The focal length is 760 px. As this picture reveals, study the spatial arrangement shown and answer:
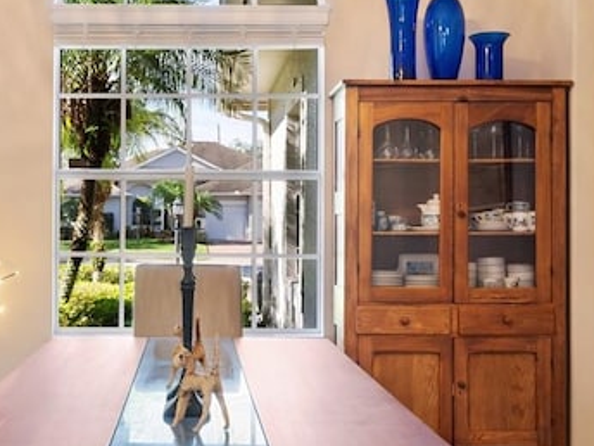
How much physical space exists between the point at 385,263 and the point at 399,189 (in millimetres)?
311

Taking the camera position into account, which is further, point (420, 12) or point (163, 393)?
point (420, 12)

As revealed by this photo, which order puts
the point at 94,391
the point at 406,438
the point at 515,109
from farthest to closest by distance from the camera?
1. the point at 515,109
2. the point at 94,391
3. the point at 406,438

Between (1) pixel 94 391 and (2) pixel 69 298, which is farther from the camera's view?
(2) pixel 69 298

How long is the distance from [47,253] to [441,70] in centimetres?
189

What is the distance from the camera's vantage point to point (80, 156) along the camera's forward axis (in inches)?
137

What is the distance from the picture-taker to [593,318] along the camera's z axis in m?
3.35

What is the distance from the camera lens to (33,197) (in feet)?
11.0

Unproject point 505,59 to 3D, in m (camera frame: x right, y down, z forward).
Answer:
(0.94, -0.74, 3.59)

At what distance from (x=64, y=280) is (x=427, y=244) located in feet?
5.42

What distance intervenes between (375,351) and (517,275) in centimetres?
67

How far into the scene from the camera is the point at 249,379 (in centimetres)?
195

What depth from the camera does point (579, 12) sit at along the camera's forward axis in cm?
333

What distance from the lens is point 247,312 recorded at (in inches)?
142

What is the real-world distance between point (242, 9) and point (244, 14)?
0.03 metres

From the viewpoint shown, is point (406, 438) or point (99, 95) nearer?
point (406, 438)

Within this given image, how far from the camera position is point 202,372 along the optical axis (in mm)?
1653

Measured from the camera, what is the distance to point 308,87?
11.8 ft

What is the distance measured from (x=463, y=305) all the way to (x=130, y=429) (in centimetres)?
198

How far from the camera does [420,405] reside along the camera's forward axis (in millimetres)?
3166

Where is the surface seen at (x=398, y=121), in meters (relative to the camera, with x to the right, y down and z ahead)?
(0.41, -0.41, 3.18)

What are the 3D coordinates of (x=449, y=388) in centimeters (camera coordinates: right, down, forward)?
(61, 67, 319)

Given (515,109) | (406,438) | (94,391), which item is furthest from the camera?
(515,109)
